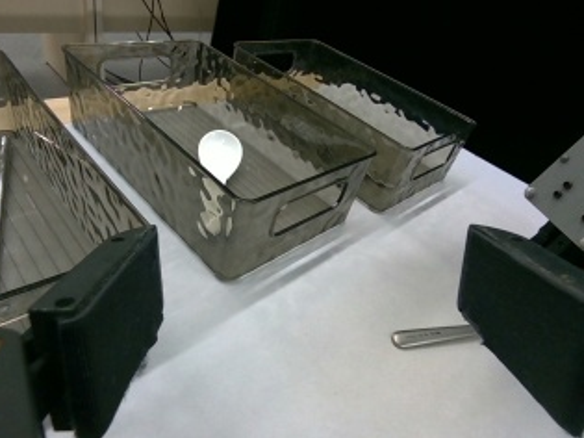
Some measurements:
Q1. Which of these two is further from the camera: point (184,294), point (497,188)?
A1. Point (497,188)

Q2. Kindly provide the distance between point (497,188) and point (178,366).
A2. Approx. 46.0 cm

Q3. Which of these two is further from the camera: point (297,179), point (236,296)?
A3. Point (297,179)

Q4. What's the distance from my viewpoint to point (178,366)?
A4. Approx. 23.3 cm

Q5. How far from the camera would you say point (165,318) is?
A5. Approx. 25.7 cm

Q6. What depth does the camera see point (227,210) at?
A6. Approx. 25.3 cm

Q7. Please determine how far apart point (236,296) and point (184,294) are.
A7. Approx. 3.6 cm

